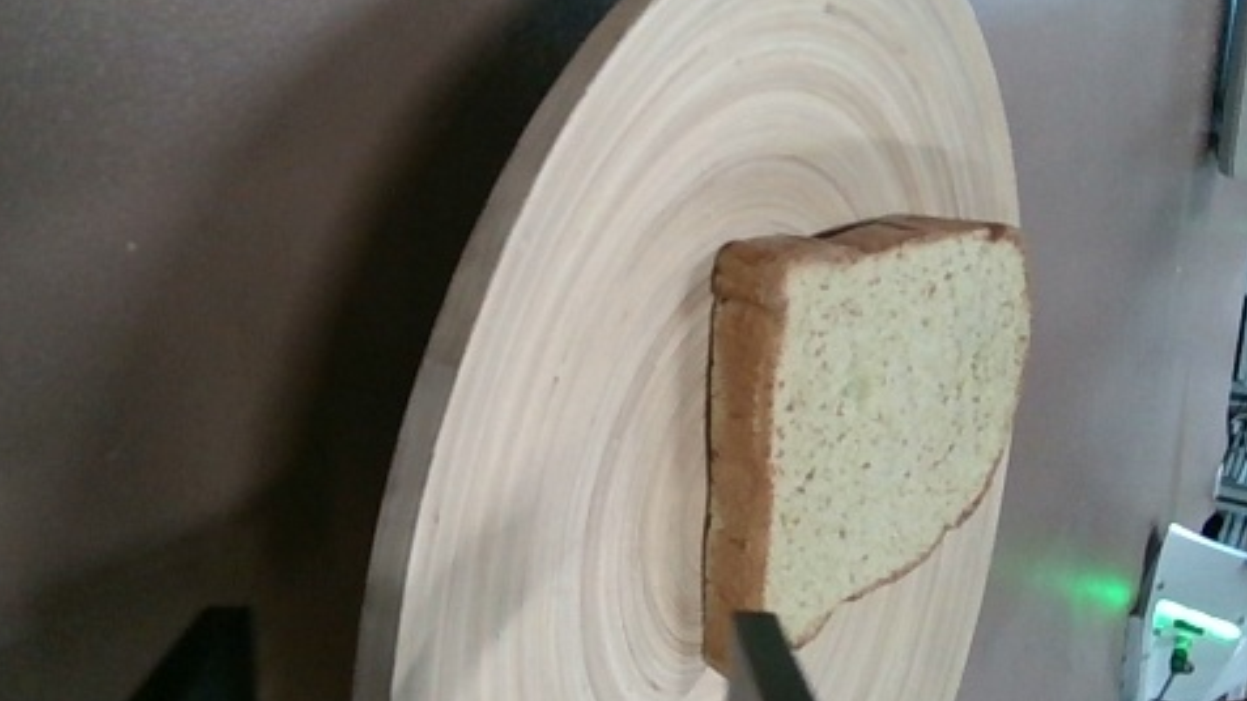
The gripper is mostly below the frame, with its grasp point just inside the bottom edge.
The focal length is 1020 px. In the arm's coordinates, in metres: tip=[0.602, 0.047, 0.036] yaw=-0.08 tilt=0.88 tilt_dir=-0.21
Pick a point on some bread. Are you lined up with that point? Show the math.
Bread: pixel (871, 338)
Going straight down, the gripper lands at: (450, 669)
Error right in the image ~ 0.152 m
Error up in the image ~ 0.029 m
Image right, in the arm's axes = (cos(yaw), sin(yaw)) = (cos(-0.08), sin(-0.08)) = (0.997, -0.080)
Image up, in the arm's axes = (-sin(yaw), cos(yaw)) = (0.080, 0.997)
Move = error right * image right + error up * image up = 0.152 * (0.997, -0.080) + 0.029 * (0.080, 0.997) = (0.154, 0.017) m
New position = tip + move = (0.602, 0.047) + (0.154, 0.017) = (0.756, 0.064) m
Distance to move = sqrt(0.154**2 + 0.017**2) = 0.155 m
Lined up (within 0.02 m)? 0.155 >= 0.02, so no
